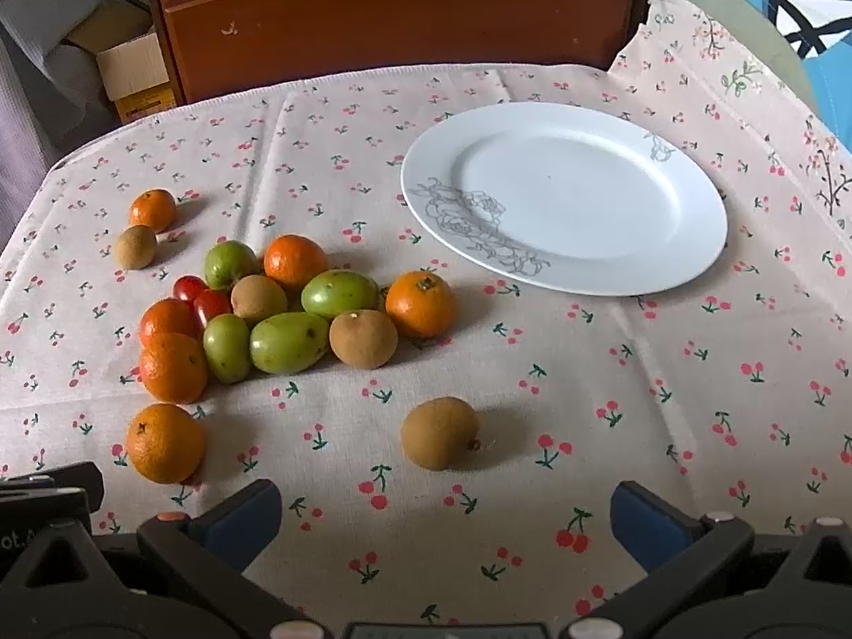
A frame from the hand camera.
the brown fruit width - 1.2 inches
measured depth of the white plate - 11.7 inches
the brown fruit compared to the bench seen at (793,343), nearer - the brown fruit
